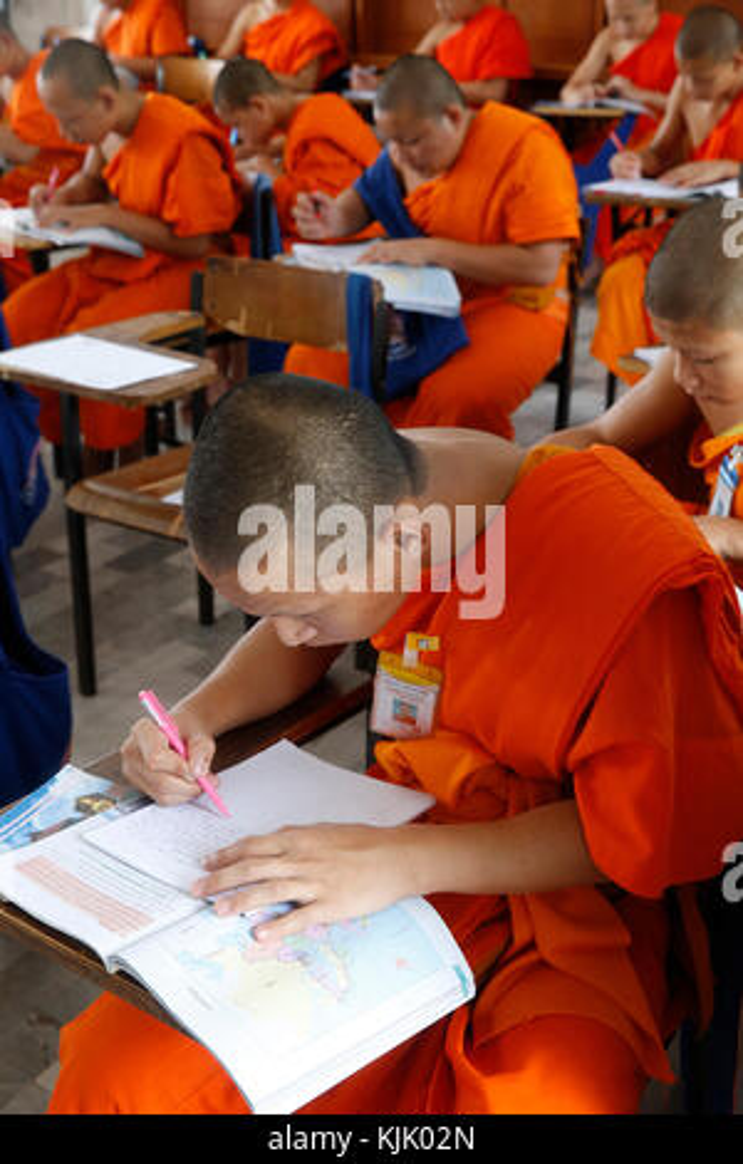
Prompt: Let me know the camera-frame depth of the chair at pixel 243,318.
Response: 11.1 feet from the camera.

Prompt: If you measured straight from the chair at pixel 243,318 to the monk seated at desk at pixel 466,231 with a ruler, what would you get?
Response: Around 2.2 feet.

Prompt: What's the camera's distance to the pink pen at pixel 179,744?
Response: About 6.6 feet from the camera.

